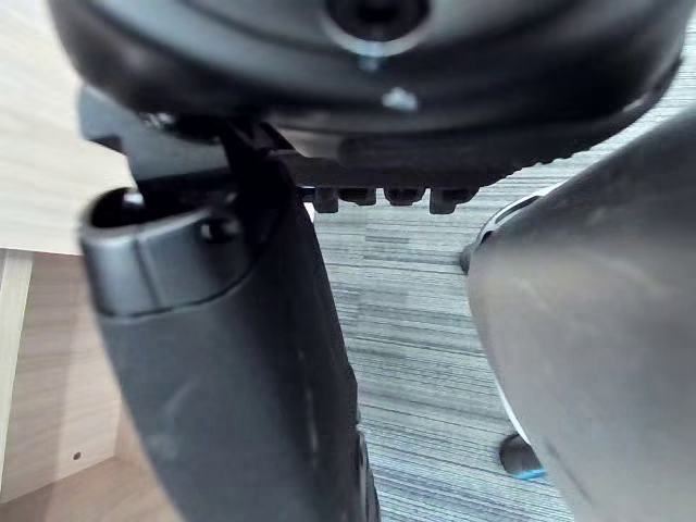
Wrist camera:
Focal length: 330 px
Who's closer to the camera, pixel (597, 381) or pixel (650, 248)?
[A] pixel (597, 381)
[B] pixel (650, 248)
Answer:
[B] pixel (650, 248)
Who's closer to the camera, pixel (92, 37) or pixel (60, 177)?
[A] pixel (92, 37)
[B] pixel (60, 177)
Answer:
[A] pixel (92, 37)
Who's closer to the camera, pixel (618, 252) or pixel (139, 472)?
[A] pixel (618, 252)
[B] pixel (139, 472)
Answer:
[A] pixel (618, 252)
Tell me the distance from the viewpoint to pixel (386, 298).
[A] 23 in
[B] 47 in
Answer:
[A] 23 in
